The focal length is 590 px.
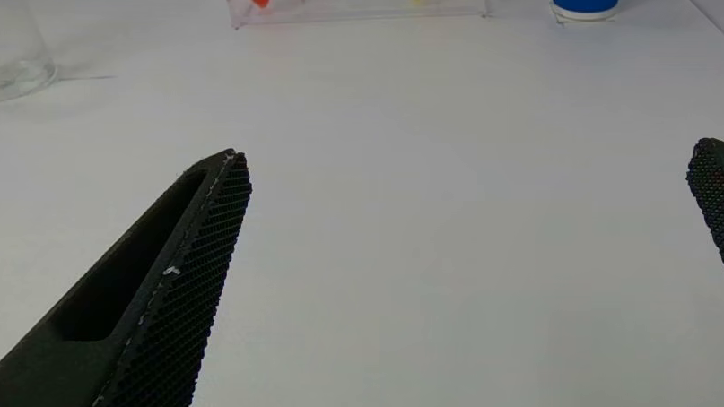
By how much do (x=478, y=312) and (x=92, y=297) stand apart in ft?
0.669

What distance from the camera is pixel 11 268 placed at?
1.072 feet

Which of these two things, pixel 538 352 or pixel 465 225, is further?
pixel 465 225

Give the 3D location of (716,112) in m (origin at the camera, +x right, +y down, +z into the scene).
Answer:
(0.240, -0.062, 0.371)

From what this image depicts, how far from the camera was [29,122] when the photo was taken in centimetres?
44.8

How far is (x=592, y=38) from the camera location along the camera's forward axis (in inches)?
18.49

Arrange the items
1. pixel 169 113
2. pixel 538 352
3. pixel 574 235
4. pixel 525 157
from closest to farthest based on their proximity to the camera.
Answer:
pixel 538 352, pixel 574 235, pixel 525 157, pixel 169 113

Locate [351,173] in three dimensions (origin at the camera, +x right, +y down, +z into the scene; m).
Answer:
(-0.006, -0.018, 0.360)

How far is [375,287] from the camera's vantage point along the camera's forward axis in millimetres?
286

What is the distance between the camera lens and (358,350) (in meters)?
0.259

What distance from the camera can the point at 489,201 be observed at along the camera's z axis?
0.326m

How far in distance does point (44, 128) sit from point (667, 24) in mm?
503

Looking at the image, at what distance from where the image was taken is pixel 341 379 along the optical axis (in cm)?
24.9

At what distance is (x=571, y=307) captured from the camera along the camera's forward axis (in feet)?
0.861

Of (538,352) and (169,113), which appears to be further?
(169,113)

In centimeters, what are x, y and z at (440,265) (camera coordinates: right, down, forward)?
(4.0, 3.1, 29.2)

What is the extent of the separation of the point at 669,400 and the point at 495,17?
388mm

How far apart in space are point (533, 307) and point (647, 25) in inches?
13.47

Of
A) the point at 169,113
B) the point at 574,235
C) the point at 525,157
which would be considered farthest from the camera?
the point at 169,113

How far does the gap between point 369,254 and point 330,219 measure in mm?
37

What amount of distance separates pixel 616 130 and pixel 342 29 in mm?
269

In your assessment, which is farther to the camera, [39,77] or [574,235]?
[39,77]

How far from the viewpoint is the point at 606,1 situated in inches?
19.03
